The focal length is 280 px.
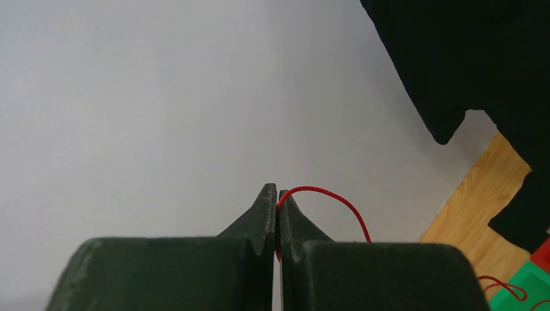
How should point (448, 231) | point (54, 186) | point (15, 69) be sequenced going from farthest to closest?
1. point (448, 231)
2. point (54, 186)
3. point (15, 69)

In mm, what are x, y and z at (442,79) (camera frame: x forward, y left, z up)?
(335, -196, 95)

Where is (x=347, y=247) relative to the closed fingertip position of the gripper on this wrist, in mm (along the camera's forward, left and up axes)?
(-115, -9, 8)

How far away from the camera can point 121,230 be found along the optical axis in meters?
0.46

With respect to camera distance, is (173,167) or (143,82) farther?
(173,167)

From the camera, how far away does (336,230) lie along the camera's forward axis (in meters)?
0.54

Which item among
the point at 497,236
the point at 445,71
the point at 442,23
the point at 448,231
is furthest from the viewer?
the point at 448,231

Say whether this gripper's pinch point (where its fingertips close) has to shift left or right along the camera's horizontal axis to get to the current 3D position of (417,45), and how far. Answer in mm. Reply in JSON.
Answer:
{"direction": "right", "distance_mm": 156}

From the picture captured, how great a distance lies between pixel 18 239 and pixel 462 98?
0.68 meters

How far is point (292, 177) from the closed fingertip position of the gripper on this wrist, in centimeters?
34.4

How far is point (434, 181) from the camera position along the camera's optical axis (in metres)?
0.55

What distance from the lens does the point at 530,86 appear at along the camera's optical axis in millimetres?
320

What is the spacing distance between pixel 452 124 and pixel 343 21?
0.726ft

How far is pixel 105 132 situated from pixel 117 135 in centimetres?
1.6

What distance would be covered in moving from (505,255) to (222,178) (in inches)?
18.25

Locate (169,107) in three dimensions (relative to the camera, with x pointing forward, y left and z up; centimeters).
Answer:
(42.3, 16.7, 7.8)

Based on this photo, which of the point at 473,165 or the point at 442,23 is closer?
the point at 442,23

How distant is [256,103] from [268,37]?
100 mm

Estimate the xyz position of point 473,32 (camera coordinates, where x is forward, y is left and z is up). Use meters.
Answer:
(0.300, -0.210, 0.137)

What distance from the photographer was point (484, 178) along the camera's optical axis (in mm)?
517

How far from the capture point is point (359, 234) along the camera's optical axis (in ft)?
1.81

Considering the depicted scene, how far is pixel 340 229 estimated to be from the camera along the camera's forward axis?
541 mm

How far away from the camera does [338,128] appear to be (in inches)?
18.93

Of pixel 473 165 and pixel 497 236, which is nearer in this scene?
pixel 497 236

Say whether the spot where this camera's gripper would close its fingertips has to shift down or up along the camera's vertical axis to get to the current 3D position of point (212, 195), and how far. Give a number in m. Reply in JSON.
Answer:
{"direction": "down", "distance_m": 0.044}

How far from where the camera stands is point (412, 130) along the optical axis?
508mm

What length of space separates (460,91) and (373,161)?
0.649 ft
